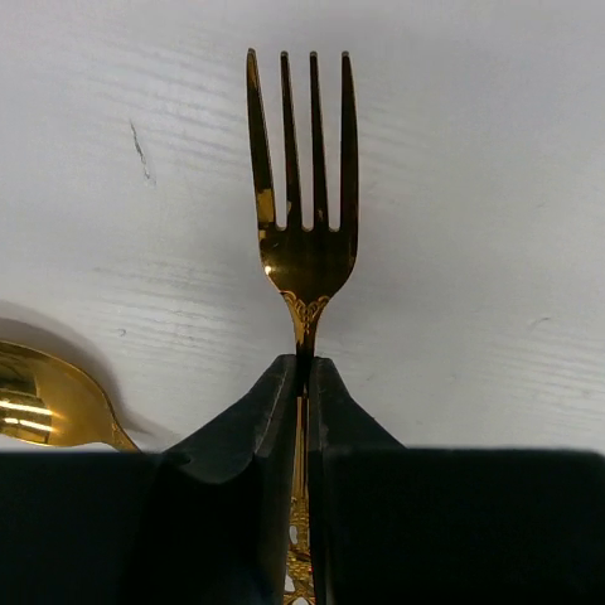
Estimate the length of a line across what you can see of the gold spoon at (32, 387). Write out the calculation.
Actual size ≈ 3.0 cm
Edge pixels: (16, 437), (44, 354)
Size in the image = √((44 − 16)² + (437 − 354)²) = 88 px
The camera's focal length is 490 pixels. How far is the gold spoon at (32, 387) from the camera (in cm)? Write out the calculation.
Distance from the camera = focal length × actual size ÷ size in the image = 490 × 3.0 ÷ 88 = 16.7 cm
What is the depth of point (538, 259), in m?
0.168
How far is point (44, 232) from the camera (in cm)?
15.6
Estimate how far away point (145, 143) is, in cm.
14.8
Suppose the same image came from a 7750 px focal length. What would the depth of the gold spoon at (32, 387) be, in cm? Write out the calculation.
Distance from the camera = focal length × actual size ÷ size in the image = 7750 × 3.0 ÷ 88 = 264.2 cm
